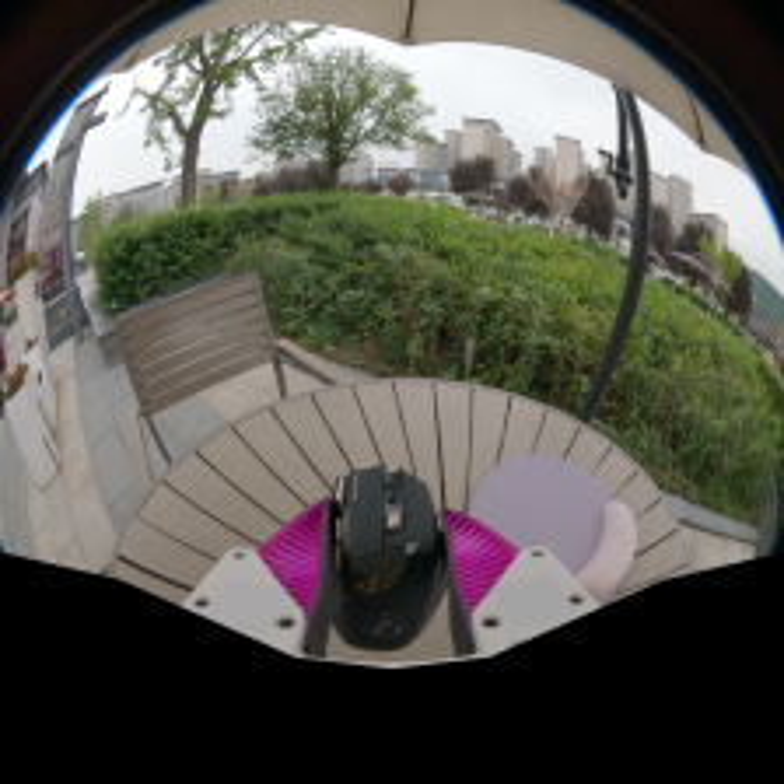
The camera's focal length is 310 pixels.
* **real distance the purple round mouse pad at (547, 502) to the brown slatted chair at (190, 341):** 92.1 cm
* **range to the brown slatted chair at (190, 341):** 73.3 cm
